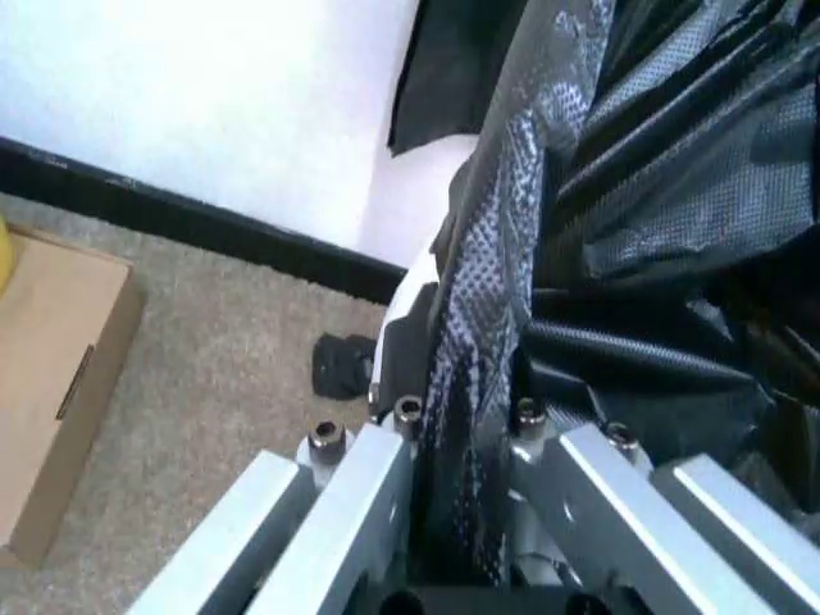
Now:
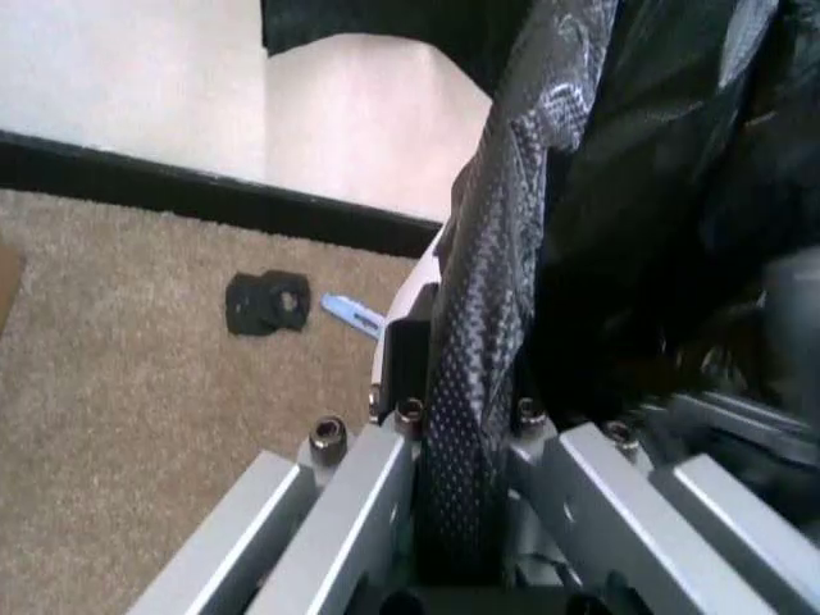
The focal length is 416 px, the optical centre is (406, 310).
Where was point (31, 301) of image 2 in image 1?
[147, 339]
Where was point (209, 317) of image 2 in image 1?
[297, 374]
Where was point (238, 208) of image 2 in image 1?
[330, 270]
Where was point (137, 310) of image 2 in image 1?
[234, 359]
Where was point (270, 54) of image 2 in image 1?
[394, 154]
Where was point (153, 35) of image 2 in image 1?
[282, 118]
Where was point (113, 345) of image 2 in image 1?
[211, 391]
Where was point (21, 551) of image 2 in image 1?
[123, 582]
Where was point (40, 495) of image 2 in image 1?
[142, 529]
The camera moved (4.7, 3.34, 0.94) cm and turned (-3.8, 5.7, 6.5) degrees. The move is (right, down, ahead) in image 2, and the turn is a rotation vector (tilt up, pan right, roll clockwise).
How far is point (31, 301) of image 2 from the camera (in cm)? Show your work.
Same point in image 1: (147, 339)
Lens distortion: small
Without the rotation = (147, 339) rotated by (3.8, -5.7, -6.5) degrees = (91, 346)
Disparity in x = 91 − 31 = 60 px
Pixels from centre = 91 − 406 = -315 px
Depth = (focal length × move right − pixels from centre × move ahead) ÷ disparity = (416 × 4.7 − (-315) × 0.94) ÷ 60 = (1955.2 − (-296.1)) ÷ 60 = 2251.3 ÷ 60 = 37.5 cm
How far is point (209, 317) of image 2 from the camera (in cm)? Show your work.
Same point in image 1: (297, 374)
Lens distortion: small, but non-square pixels can throw off triangulation
Depth ≈ 43.2 cm
